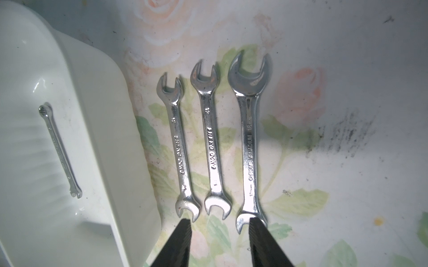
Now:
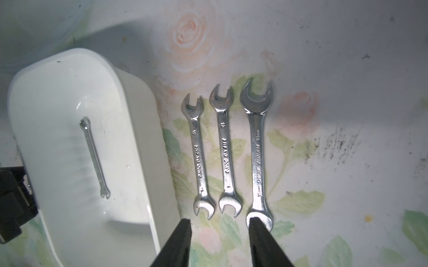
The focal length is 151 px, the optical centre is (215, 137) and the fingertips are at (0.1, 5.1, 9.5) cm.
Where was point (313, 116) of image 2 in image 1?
[318, 98]
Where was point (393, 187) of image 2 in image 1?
[410, 185]
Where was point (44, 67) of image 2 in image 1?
out of view
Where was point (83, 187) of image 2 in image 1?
[48, 186]
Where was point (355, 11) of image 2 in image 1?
out of view
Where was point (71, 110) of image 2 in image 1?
[26, 94]
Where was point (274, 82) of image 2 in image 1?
[270, 56]
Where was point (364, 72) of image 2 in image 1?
[384, 41]
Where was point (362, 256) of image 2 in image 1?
[368, 263]
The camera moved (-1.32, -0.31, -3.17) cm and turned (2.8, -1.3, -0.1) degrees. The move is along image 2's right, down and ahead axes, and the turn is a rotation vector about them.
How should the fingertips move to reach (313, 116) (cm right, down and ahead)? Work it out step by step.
Same point in image 1: (318, 98)
Lens distortion: small, but non-square pixels can throw off triangulation
Estimated depth ~ 15.9 cm
Right of the camera = (x - centre x) * depth / focal length = (313 - 215) * 15.9 / 151 = 10.3 cm
Down from the camera = (y - centre y) * depth / focal length = (116 - 137) * 15.9 / 151 = -2.2 cm
From the fingertips = (right, down, depth) - fingertips = (10.3, -2.2, 15.9) - (0.1, 5.1, 9.5) = (10.2, -7.3, 6.4) cm
Would the fingertips close on that exact spot? no
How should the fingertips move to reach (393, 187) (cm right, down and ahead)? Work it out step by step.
Same point in image 1: (410, 185)
Lens distortion: small
With the camera's turn undone = (410, 185) rotated by (-2.8, 1.3, 0.1) degrees = (423, 195)
Shift in x = 423 - 393 = 30 px
Pixels from centre = 423 - 215 = 208 px
Depth = (focal length * move right - pixels from centre * move ahead) / shift = (151 * (-1.32) - 208 * (-3.17)) / 30 = (-199.32 - (-659.36)) / 30 = 460.04 / 30 = 15.3 cm
Right of the camera ~ 18.2 cm
Down from the camera ~ 4.7 cm
From the fingertips = (right, down, depth) - fingertips = (18.2, 4.7, 15.3) - (0.1, 5.1, 9.5) = (18.1, -0.4, 5.8) cm
Would the fingertips close on that exact spot? no
